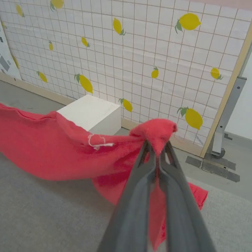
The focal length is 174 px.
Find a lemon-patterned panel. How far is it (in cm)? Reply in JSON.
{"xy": [137, 52], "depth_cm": 69.9}
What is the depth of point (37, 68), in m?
1.020
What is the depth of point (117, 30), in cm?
68.6
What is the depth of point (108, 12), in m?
0.662
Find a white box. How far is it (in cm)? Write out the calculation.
Pixel: (91, 112)
Edge pixels: (66, 105), (120, 124)
Size in pixels = √((120 − 66)² + (124 − 105)²) = 57 px
Physical size ≈ 28.0 cm
Distance = focal length × physical size ÷ size in pixels = 174 × 28.0 ÷ 57 = 85.5 cm
